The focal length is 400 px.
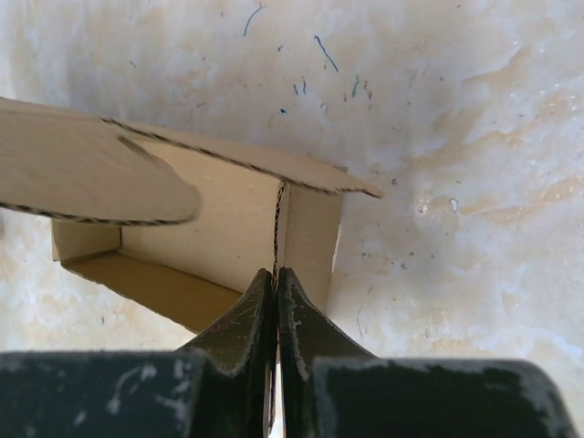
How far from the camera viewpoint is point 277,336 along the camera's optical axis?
0.102 metres

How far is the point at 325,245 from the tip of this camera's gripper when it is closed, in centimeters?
6.4

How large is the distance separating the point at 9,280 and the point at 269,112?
0.343m

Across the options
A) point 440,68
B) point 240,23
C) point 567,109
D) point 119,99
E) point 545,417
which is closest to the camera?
point 545,417

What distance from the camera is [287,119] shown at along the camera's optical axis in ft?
0.741

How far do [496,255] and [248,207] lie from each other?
5.25 inches

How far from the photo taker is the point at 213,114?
0.251m

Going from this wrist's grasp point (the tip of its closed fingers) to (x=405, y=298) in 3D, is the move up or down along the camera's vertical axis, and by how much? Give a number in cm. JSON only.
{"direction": "down", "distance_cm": 1.9}

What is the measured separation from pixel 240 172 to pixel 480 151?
0.424 feet

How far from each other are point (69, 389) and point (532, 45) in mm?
201

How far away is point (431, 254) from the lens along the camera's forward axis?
0.195 metres

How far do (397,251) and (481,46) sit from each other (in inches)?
4.03

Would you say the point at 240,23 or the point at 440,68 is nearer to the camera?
the point at 440,68

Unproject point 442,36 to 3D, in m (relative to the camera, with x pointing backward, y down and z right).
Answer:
(-0.184, -0.085, 0.070)

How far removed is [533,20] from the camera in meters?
0.167

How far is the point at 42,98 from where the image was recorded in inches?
13.32

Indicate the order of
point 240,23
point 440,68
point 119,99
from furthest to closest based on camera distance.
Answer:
point 119,99 → point 240,23 → point 440,68

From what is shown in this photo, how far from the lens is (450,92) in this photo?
0.605ft

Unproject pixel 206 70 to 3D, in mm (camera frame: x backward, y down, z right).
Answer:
(-251, -95, -55)

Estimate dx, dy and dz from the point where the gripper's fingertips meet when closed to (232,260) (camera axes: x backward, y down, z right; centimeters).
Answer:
(-9.8, 0.4, -3.2)

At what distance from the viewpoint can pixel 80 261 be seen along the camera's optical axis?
269mm

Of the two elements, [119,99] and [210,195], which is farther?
[119,99]

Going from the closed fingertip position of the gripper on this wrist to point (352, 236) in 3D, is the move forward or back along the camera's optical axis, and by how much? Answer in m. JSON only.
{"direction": "forward", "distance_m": 0.065}

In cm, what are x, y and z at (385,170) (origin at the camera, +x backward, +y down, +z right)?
(-20.2, -2.5, 4.8)

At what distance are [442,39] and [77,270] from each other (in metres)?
0.254

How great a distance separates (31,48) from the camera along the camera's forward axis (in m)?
0.340
